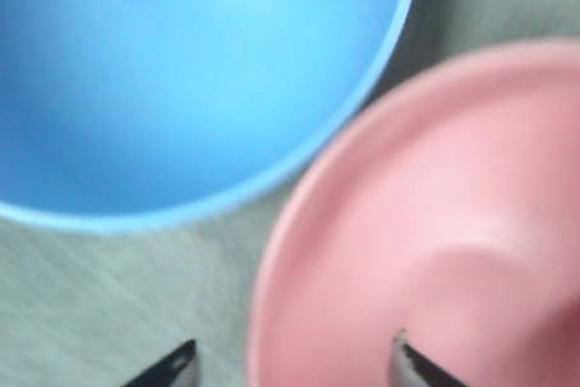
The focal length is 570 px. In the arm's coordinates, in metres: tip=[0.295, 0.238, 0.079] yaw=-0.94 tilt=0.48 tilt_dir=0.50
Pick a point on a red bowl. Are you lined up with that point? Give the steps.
Red bowl: at (503, 285)
Spot straight below the gripper: (292, 350)
Offset right in the image ~ 0.073 m
Offset up in the image ~ 0.019 m
Image right, in the arm's axes = (cos(yaw), sin(yaw)) = (cos(-0.94), sin(-0.94)) = (0.590, -0.808)
Image up, in the arm's axes = (-sin(yaw), cos(yaw)) = (0.808, 0.590)
Move = offset right * image right + offset up * image up = 0.073 * (0.590, -0.808) + 0.019 * (0.808, 0.590) = (0.058, -0.048) m
Target = tip + move = (0.295, 0.238) + (0.058, -0.048) = (0.353, 0.190) m
Distance to move = sqrt(0.058**2 + (-0.048)**2) = 0.075 m
Lined up (within 0.02 m)? 0.075 >= 0.02, so no
